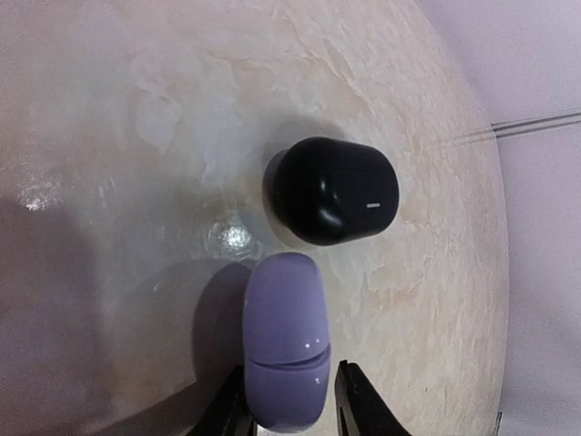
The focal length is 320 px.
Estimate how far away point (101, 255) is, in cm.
7.1
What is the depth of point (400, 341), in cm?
17.7
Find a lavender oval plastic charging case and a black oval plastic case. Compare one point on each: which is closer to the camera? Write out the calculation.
Lavender oval plastic charging case: at (284, 350), depth ≈ 7.2 cm
Black oval plastic case: at (334, 191), depth ≈ 10.4 cm
Depths: 7.2 < 10.4
Closer: lavender oval plastic charging case
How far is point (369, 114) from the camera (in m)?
0.175
